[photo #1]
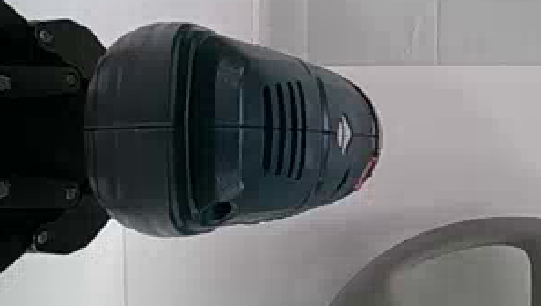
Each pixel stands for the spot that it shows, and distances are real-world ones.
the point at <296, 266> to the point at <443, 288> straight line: 4.6 inches
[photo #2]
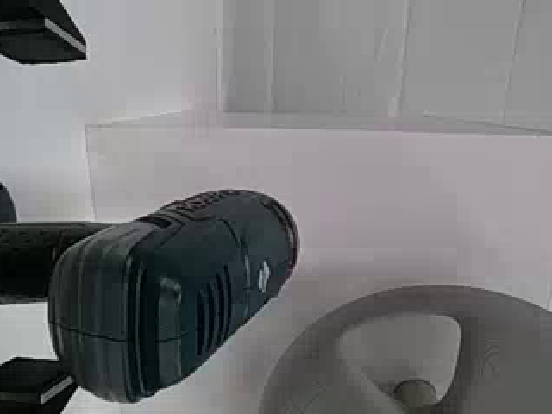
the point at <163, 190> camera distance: 12.3 inches
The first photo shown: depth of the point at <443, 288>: 11.9 inches
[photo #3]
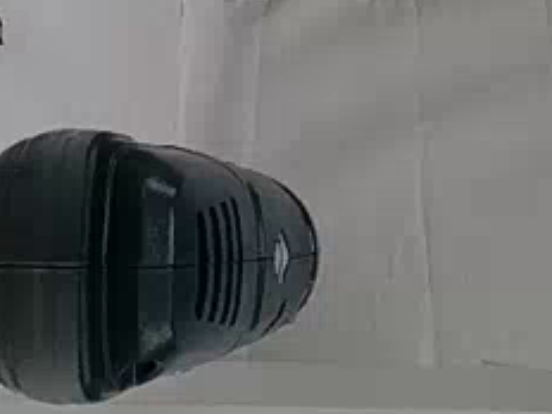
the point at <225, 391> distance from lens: 11.1 inches
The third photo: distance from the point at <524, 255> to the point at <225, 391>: 27.4 inches
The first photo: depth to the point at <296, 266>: 12.6 inches
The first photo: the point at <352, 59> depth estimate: 34.0 inches
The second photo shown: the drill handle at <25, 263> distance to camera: 4.8 inches
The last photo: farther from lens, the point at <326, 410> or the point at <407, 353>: the point at <407, 353>
